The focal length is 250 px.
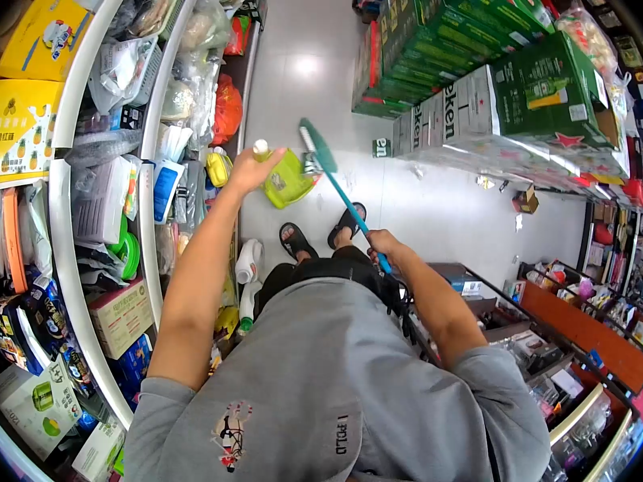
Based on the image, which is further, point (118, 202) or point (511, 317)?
point (511, 317)

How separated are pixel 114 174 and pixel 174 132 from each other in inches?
10.26

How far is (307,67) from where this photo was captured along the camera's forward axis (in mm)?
1125

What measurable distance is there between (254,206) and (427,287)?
104.4 centimetres

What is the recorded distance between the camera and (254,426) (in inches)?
6.28

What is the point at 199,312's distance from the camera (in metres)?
0.29

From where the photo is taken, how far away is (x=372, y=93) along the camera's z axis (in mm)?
928

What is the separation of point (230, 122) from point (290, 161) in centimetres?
40.2

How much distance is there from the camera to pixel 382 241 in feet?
1.85

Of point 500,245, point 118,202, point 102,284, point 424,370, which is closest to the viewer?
point 424,370

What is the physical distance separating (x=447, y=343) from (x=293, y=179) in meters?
1.10

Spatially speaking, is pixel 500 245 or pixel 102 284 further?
pixel 500 245

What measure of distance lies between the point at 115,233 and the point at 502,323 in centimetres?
147.8

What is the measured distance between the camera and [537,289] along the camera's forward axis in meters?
1.48

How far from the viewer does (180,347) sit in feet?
0.76

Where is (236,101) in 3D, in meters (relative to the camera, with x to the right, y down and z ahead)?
(-0.371, -0.613, 0.920)

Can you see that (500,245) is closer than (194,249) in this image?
No

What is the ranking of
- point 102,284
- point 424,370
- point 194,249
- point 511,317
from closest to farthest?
point 424,370, point 194,249, point 102,284, point 511,317

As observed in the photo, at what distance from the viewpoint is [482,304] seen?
112.4 centimetres

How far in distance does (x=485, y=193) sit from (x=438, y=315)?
150.0 cm

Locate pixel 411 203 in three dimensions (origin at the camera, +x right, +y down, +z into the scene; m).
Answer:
(0.534, -0.224, 1.406)

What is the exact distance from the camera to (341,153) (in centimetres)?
128.2

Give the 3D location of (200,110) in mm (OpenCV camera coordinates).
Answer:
(-386, -419, 647)
